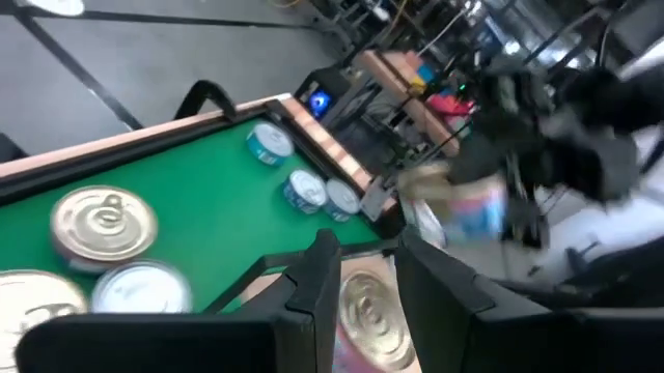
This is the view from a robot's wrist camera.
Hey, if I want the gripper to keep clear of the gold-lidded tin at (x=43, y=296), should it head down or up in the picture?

Up.

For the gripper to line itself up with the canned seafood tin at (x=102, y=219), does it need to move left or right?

Left.

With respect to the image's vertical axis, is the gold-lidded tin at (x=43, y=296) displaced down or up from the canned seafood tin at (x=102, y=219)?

Down.

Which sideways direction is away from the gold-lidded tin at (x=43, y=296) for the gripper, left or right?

Right.

